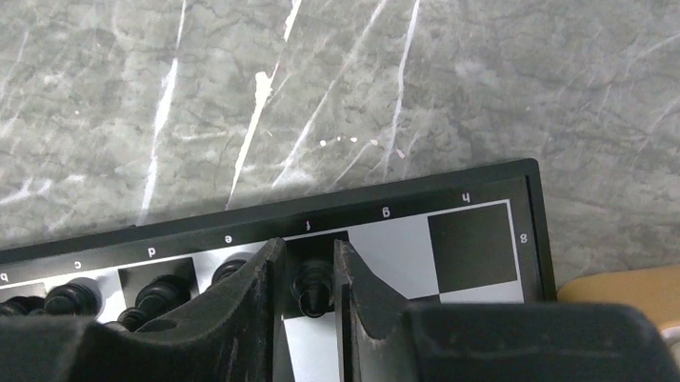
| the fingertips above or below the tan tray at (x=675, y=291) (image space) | above |
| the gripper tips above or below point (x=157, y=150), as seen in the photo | below |
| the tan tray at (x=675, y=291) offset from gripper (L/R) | 0.13 meters right |
